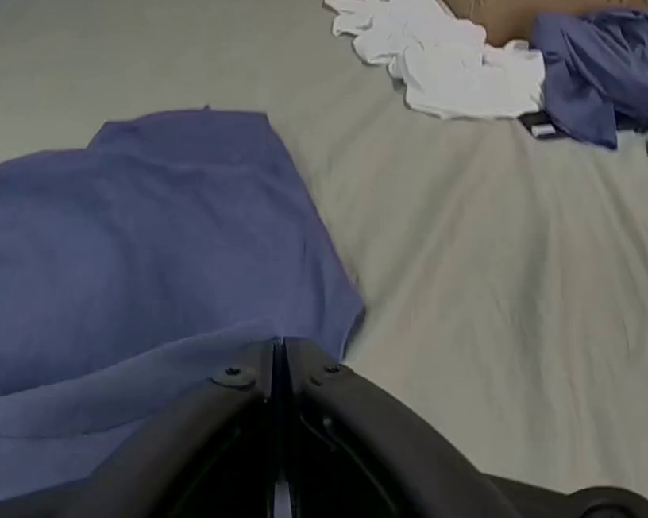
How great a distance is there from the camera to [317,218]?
1.149 ft

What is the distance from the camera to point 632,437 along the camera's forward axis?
24.2 centimetres

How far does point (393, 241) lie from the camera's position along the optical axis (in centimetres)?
34.4

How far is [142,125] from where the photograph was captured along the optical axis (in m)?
0.380

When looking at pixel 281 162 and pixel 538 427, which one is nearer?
pixel 538 427

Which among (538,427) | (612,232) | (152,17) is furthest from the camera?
(152,17)

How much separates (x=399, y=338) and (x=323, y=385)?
0.211 m

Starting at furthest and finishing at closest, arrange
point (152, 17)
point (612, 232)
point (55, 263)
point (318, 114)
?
point (152, 17), point (318, 114), point (612, 232), point (55, 263)

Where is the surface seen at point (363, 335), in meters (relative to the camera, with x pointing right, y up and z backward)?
(0.026, -0.051, -0.296)

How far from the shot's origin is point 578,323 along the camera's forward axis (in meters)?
0.296

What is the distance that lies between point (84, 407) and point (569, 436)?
29.4 centimetres

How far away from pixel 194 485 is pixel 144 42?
0.641 metres

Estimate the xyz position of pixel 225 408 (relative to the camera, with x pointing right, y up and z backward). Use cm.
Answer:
(-1.8, -2.9, -8.4)

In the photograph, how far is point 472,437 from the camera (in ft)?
0.831

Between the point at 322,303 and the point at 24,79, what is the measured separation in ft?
1.738

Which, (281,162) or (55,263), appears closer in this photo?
(55,263)

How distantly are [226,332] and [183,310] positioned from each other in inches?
1.82

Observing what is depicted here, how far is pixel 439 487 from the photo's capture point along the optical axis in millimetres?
63

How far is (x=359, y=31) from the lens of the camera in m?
0.555

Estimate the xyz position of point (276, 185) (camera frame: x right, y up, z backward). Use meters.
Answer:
(-0.039, 0.060, -0.366)

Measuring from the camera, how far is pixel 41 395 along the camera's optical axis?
0.244 m

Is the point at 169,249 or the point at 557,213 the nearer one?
the point at 169,249

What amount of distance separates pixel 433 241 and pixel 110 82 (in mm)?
429
